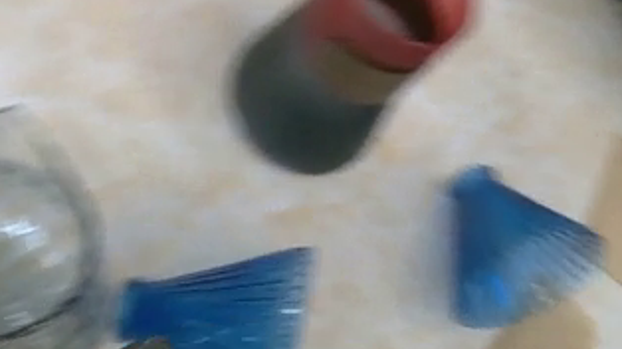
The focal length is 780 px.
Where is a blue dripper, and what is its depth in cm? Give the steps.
Location: (523, 254)
Edge pixels: (454, 248), (600, 243)
Span in pixels = √((600 - 454)² + (248 - 243)²) = 146 px
True span ≈ 8.5 cm
Distance = focal length × true span / span in pixels = 780 × 8.5 / 146 = 45.4 cm
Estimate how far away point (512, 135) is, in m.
0.535
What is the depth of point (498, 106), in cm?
53.7
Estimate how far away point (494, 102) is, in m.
0.536
